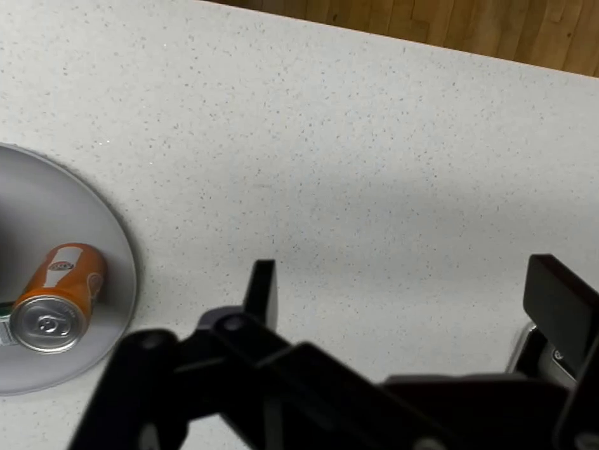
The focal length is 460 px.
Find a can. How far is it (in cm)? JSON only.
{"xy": [52, 310], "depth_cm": 36.4}
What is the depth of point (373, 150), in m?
0.486
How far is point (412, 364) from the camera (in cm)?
59.7
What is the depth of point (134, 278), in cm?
46.9
